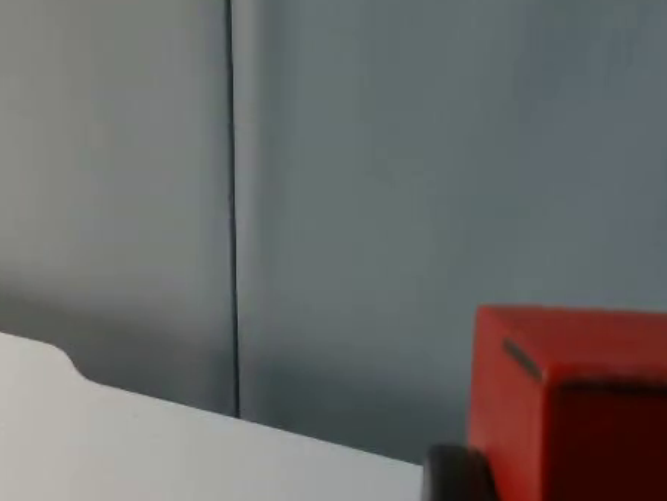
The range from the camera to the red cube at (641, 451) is 9.1cm.
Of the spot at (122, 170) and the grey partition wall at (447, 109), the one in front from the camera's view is the grey partition wall at (447, 109).
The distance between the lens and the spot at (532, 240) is 62.5cm.
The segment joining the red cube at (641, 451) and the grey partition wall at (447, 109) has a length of 50.8cm.
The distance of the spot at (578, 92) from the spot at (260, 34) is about 20.5cm.
